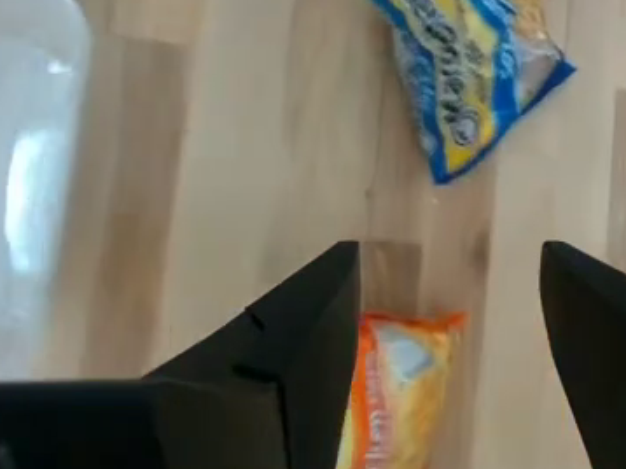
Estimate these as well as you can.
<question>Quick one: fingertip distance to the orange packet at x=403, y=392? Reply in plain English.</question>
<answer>The gap is 17.8 cm.</answer>
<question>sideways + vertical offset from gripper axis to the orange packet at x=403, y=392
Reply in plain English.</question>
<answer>Move 0.9 cm left and 13.4 cm down.</answer>
